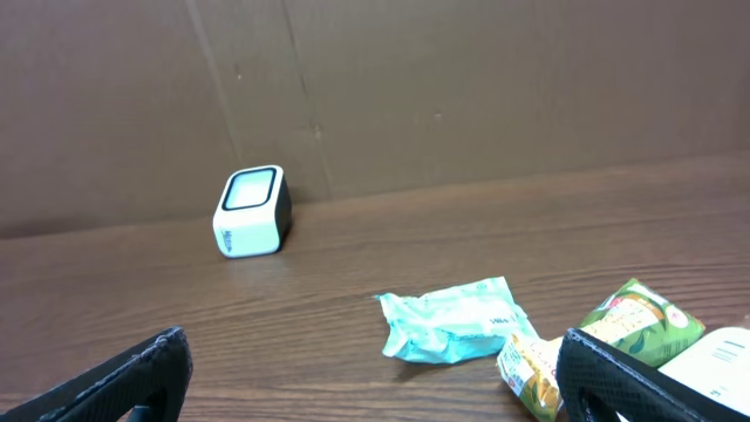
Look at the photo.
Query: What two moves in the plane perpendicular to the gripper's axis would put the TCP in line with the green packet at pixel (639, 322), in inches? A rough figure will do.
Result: 7 inches to the right, 4 inches down
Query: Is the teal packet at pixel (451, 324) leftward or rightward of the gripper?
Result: right
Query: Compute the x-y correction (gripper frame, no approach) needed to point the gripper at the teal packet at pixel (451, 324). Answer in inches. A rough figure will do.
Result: 3 inches to the right, 6 inches down
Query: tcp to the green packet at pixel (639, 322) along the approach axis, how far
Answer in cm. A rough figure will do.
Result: ~13 centimeters
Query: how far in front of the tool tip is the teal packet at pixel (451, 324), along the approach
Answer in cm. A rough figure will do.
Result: ~18 centimeters
